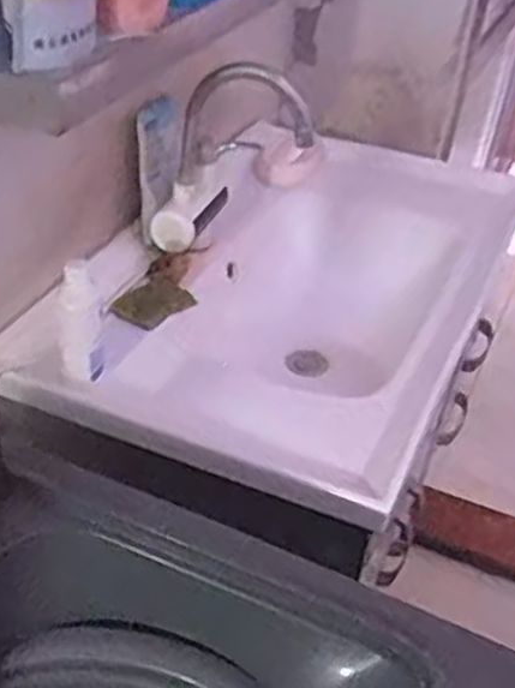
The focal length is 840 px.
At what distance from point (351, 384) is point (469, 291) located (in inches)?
8.61

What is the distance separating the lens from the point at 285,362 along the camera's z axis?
3.958ft

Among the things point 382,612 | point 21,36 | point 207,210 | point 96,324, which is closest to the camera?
point 382,612

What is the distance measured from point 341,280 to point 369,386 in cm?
17.4

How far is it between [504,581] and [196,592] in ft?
3.96

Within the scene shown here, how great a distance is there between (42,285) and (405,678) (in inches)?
26.11

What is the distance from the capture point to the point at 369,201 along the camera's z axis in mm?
1285

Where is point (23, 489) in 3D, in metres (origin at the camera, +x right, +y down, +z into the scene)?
(-0.181, 0.112, 0.627)

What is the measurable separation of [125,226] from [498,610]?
42.17 inches

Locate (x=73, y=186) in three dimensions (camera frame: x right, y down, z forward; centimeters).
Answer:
(-22.0, -18.7, 100.5)

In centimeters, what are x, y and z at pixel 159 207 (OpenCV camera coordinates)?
(-12.5, -17.0, 106.7)

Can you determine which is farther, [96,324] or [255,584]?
[96,324]

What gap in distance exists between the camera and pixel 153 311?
1001 millimetres

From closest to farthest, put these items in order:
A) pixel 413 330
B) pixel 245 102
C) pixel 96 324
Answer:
pixel 96 324, pixel 413 330, pixel 245 102

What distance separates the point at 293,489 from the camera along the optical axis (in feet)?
2.59

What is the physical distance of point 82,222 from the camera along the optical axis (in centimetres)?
102.8

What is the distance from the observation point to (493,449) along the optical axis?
200.1 centimetres

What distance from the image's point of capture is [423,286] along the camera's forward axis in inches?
49.08

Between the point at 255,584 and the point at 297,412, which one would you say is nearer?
the point at 255,584

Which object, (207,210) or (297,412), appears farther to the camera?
(207,210)

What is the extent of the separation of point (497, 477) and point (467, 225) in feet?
2.72

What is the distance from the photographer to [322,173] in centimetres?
132.4

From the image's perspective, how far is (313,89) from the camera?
1414 mm
